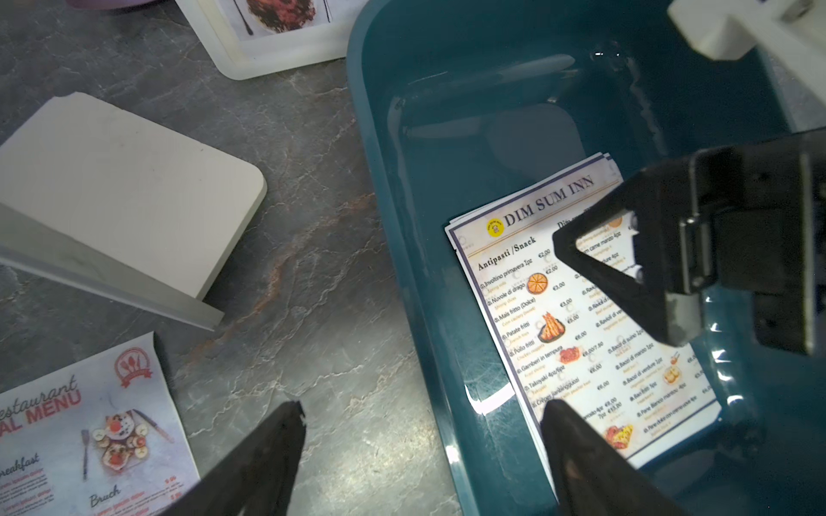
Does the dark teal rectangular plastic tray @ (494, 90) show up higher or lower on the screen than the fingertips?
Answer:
Higher.
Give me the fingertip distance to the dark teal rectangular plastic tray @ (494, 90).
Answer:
About 22.5 centimetres.
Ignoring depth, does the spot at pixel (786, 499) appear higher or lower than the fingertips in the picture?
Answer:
Lower.
